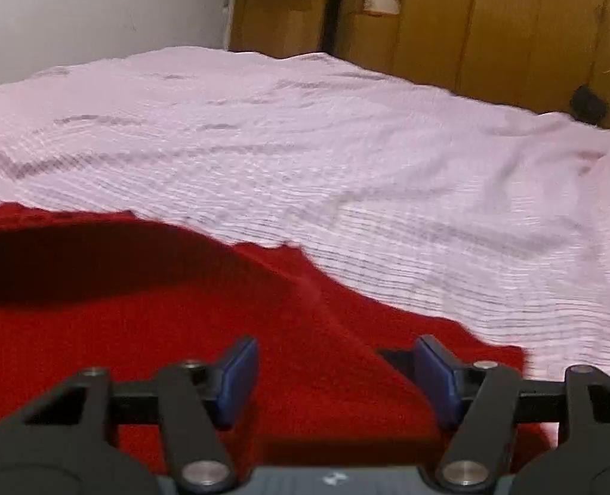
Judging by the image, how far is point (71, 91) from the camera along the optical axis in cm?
75.5

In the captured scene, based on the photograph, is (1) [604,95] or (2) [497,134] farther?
(1) [604,95]

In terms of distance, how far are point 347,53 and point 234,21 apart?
1162mm

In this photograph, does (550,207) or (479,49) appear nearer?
(550,207)

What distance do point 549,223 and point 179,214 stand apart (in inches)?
14.70

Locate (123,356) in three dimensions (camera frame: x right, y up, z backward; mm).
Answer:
(-81, -48, -181)

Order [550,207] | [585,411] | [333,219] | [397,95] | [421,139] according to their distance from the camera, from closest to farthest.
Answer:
[585,411] < [333,219] < [550,207] < [421,139] < [397,95]

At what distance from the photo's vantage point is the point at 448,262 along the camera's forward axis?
348 mm

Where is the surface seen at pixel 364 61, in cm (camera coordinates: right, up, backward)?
(36.7, 120.0, -265.9)

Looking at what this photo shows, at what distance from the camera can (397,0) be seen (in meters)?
2.42

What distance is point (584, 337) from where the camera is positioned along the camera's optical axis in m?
0.26

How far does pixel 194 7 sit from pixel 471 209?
311.1 cm

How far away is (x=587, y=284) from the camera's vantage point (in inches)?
13.07

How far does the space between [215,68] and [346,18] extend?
2.21m

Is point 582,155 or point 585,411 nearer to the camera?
point 585,411

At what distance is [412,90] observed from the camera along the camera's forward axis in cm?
115.2

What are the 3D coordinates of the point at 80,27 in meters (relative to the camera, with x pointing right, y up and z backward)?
(-1.254, 1.201, -1.998)

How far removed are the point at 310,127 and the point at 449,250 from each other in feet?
1.23

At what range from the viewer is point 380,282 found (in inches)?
12.46

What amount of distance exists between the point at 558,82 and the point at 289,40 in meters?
1.92

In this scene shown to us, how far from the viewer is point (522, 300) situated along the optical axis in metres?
0.31

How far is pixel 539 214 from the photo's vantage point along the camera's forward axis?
44.0 centimetres

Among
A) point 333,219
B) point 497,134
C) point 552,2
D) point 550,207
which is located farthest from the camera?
point 552,2
